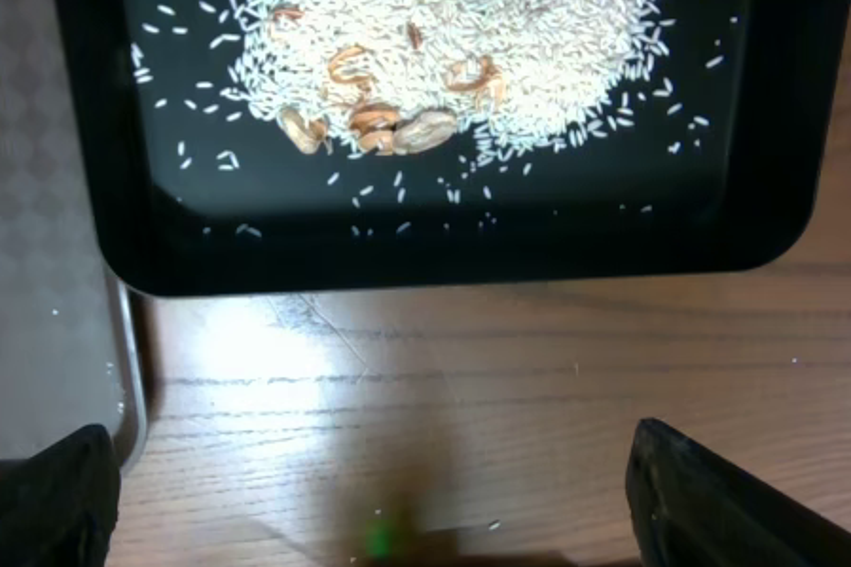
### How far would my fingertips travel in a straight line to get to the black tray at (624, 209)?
22 centimeters

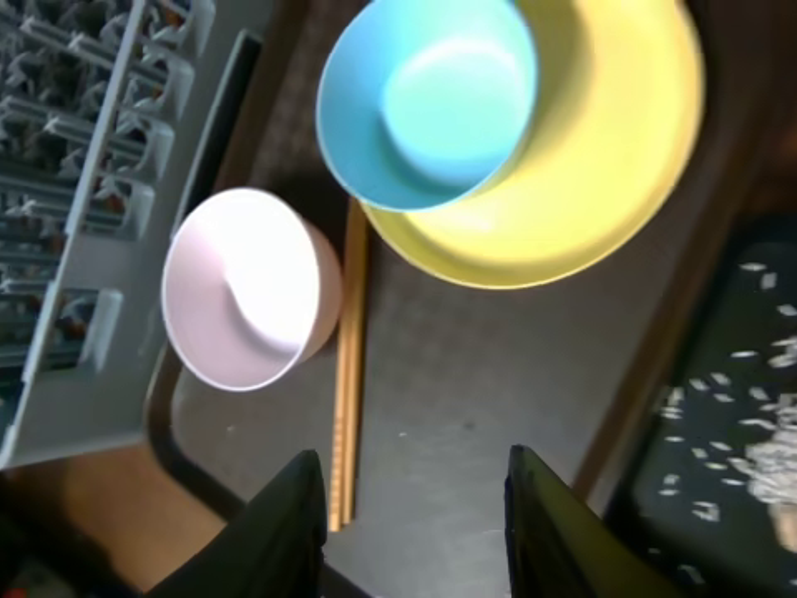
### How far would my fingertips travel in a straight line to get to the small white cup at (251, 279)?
29 centimeters

